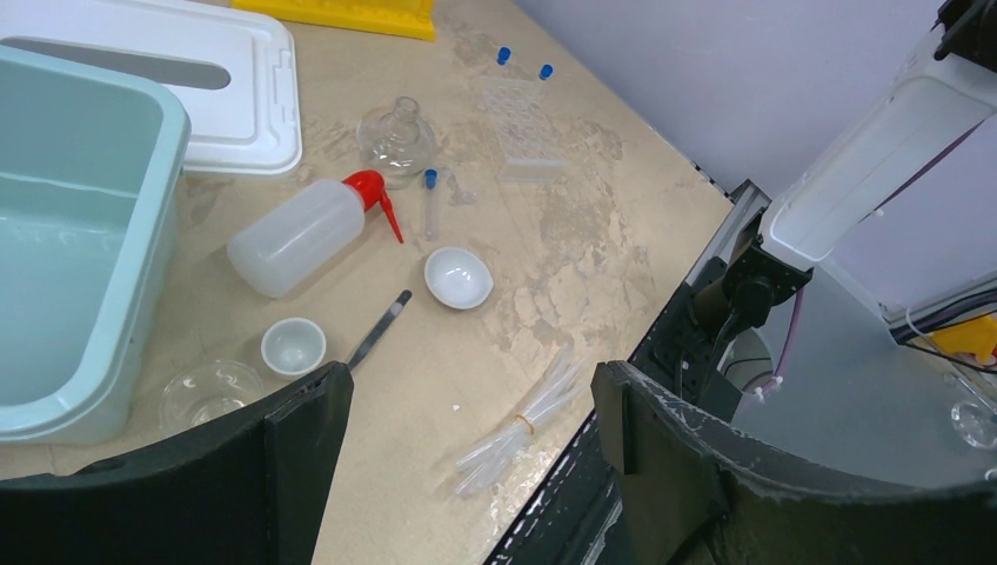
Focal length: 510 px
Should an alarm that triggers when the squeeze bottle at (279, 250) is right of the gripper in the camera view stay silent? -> yes
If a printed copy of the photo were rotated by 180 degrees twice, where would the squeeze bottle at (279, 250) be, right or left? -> left
